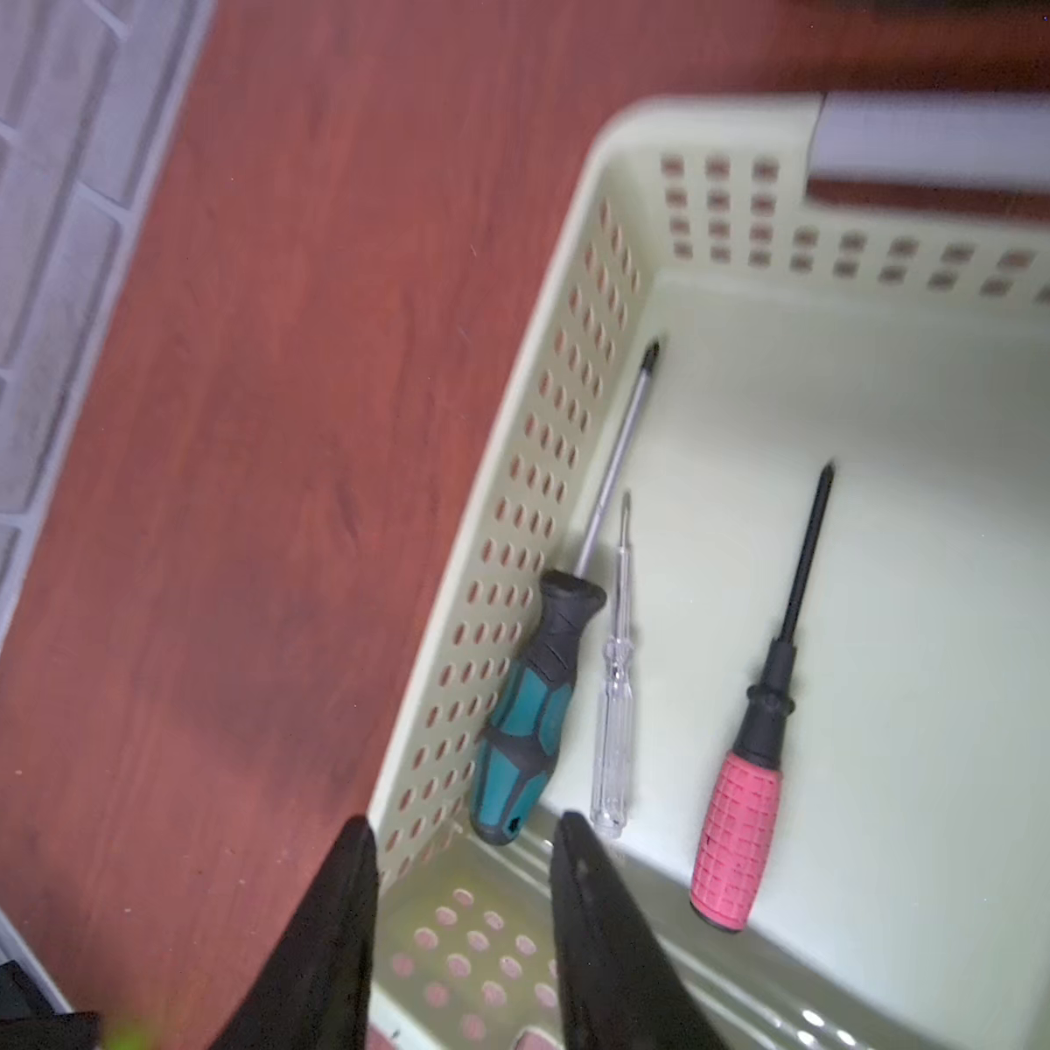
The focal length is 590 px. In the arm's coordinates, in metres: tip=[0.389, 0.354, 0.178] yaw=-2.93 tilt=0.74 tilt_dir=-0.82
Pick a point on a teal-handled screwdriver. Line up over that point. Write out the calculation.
Teal-handled screwdriver: at (518, 752)
Where the gripper would land: (650, 713)
Error right in the picture ≈ -0.047 m
Error up in the picture ≈ -0.013 m
Picture right, in the arm's axes = (cos(yaw), sin(yaw)) = (cos(-2.93), sin(-2.93)) = (-0.978, -0.210)
Picture up, in the arm's axes = (-sin(yaw), cos(yaw)) = (0.210, -0.978)
Move = error right * picture right + error up * picture up = -0.047 * (-0.978, -0.210) + (-0.013) * (0.210, -0.978) = (0.043, 0.023) m
New position = tip + move = (0.389, 0.354) + (0.043, 0.023) = (0.432, 0.377) m
Length of the move = sqrt(0.043^2 + 0.023^2) = 0.049 m
Lined up before moving (within 0.02 m)? 0.049 >= 0.02, so no
